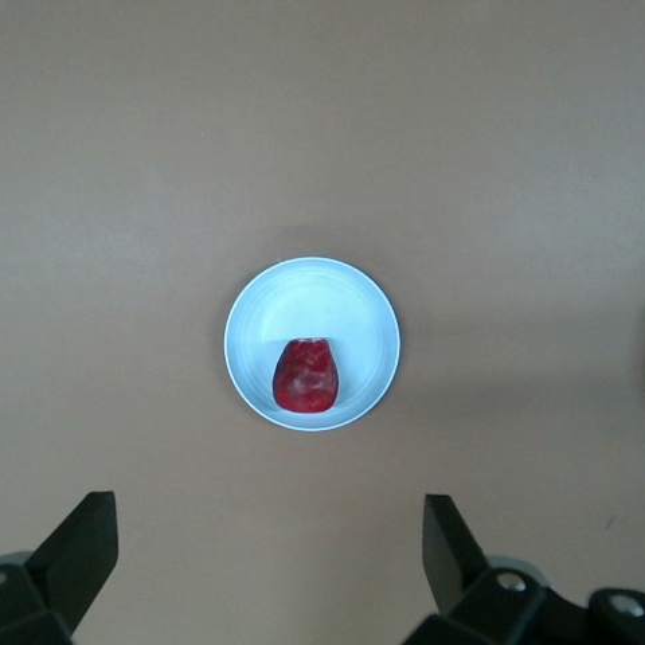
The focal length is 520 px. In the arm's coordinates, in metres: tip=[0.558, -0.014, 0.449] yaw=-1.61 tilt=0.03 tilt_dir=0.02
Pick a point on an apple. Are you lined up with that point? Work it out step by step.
Apple: pixel (305, 375)
Where the gripper would land: (294, 364)
Error right in the image ≈ 0.012 m
Error up in the image ≈ -0.012 m
Image right, in the arm's axes = (cos(yaw), sin(yaw)) = (cos(-1.61), sin(-1.61)) = (-0.039, -0.999)
Image up, in the arm's axes = (-sin(yaw), cos(yaw)) = (0.999, -0.039)
Move = error right · image right + error up · image up = 0.012 · (-0.039, -0.999) + (-0.012) · (0.999, -0.039) = (-0.012, -0.012) m
New position = tip + move = (0.558, -0.014) + (-0.012, -0.012) = (0.546, -0.026) m
Length of the move = √((-0.012)² + (-0.012)²) = 0.017 m
Lined up (within 0.02 m)? 0.017 < 0.02, so yes
